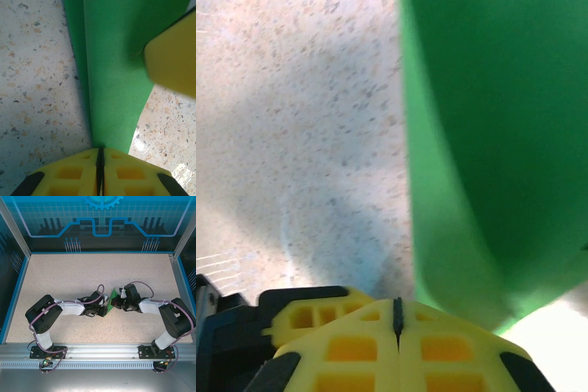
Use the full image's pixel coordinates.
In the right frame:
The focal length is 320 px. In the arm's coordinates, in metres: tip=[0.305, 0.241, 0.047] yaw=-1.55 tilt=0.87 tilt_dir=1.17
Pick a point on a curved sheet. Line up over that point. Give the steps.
Curved sheet: at (524, 147)
Where the gripper would land: (468, 285)
Gap right in the picture: about 0.020 m
Gap up in the picture: about 0.049 m
Picture right, in the arm's axes = (cos(yaw), sin(yaw)) = (cos(-1.55), sin(-1.55)) = (0.021, -1.000)
Picture up, in the arm's axes = (-sin(yaw), cos(yaw)) = (1.000, 0.021)
Move = gap right * picture right + gap up * picture up = 0.020 * (0.021, -1.000) + 0.049 * (1.000, 0.021) = (0.049, -0.019) m
New position = tip + move = (0.305, 0.241) + (0.049, -0.019) = (0.354, 0.222) m
Length of the move = sqrt(0.049^2 + (-0.019)^2) = 0.053 m
Lined up already (within 0.02 m)? 0.053 >= 0.02, so no
